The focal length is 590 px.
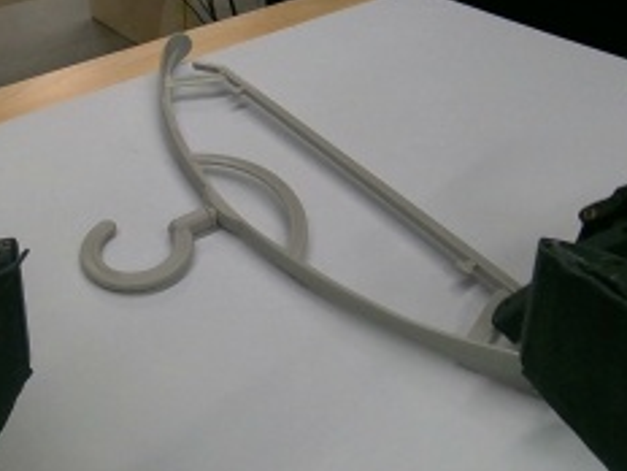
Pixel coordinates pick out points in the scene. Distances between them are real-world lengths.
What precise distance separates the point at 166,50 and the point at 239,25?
0.525 ft

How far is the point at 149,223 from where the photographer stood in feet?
1.139

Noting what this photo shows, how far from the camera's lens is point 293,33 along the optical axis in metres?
0.581

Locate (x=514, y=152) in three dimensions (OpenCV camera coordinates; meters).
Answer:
(0.141, -0.059, 0.449)

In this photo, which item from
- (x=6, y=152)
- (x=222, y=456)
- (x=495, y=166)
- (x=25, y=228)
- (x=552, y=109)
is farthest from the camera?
(x=552, y=109)

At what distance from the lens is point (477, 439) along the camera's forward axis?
0.267 m

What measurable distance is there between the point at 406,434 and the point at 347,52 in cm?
39.0

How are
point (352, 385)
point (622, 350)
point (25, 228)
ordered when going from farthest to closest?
point (25, 228)
point (352, 385)
point (622, 350)

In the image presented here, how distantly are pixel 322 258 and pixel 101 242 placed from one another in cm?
12.9

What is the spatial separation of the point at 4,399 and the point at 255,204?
11.52 inches

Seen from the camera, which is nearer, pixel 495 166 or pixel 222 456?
pixel 222 456

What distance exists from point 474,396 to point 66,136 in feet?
1.042

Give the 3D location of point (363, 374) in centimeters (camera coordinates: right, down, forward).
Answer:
(2.2, 6.6, 28.4)

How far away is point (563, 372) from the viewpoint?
9.4 cm

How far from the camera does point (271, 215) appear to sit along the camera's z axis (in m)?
0.366

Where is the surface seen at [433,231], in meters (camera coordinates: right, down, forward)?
(0.069, -0.002, 0.362)

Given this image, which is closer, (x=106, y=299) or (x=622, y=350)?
(x=622, y=350)

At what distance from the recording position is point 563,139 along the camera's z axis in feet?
1.543

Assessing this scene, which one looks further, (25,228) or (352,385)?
(25,228)

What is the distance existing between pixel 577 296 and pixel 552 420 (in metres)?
0.214

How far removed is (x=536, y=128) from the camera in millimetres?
479

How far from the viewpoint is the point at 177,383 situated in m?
0.267

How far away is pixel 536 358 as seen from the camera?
0.099 m
